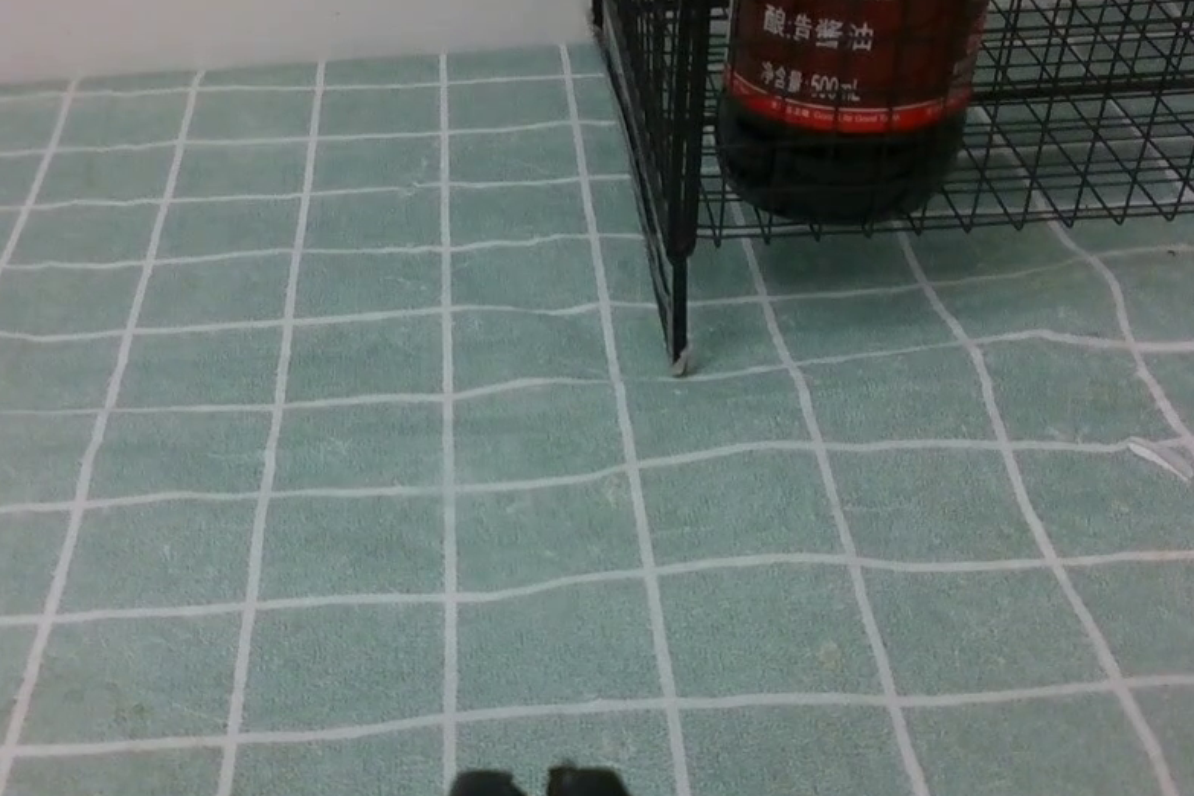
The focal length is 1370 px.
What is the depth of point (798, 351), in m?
0.380
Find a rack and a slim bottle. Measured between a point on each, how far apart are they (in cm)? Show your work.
Rack: at (1193, 86), depth ~ 48.0 cm
Slim bottle: at (854, 32), depth ~ 32.3 cm
Gap across the image ~ 16.2 cm
Depth gap = 48.0 - 32.3 = 15.7 cm
Total distance = sqrt(gap across the image**2 + depth gap**2) = sqrt(16.2**2 + 15.7**2) = 22.6 cm
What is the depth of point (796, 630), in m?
0.302
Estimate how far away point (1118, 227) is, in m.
0.426
